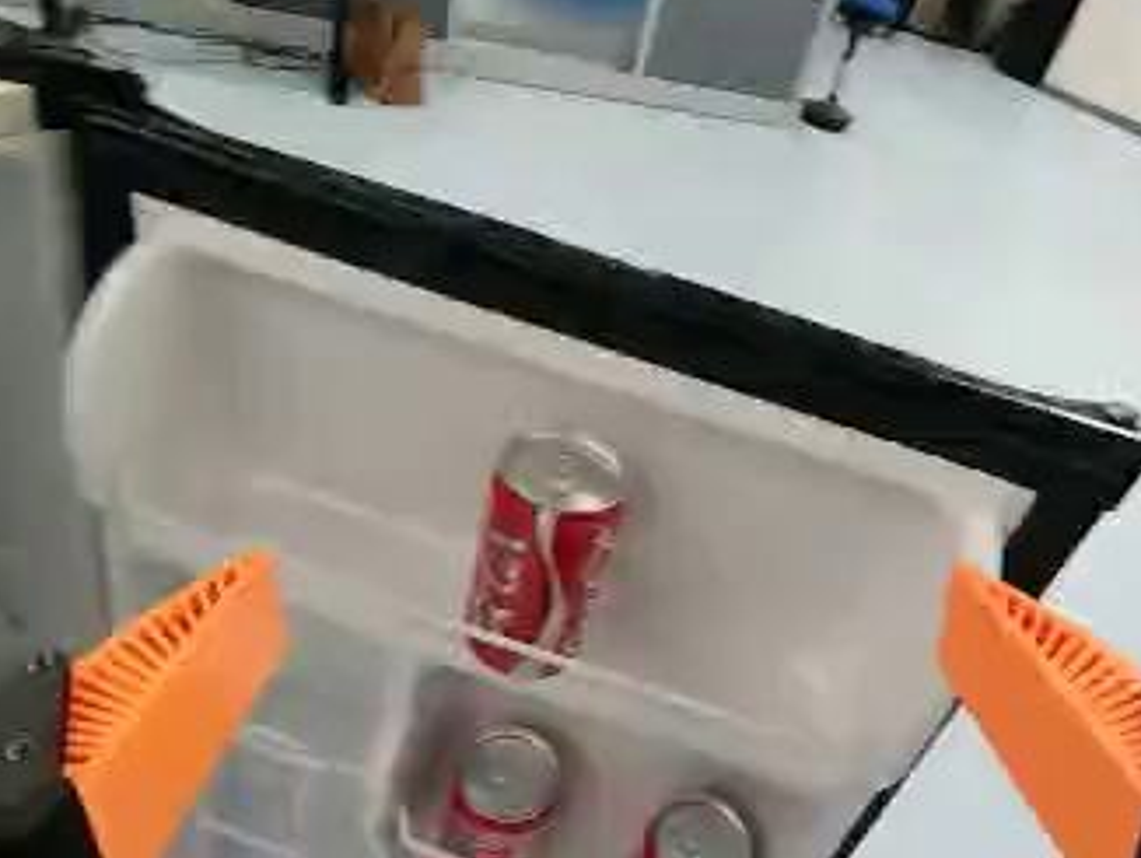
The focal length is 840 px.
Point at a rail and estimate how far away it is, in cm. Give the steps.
Location: (677, 719)
Endpoints: (125, 505), (853, 775)
Apparent span = sqrt((853 - 125)^2 + (775 - 505)^2) = 776 px
Actual span ≈ 34.1 cm
Distance = focal length * actual span / apparent span = 840 * 34.1 / 776 = 36.9 cm
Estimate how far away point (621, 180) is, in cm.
295.1
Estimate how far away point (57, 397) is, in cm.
43.3
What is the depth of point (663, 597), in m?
0.394
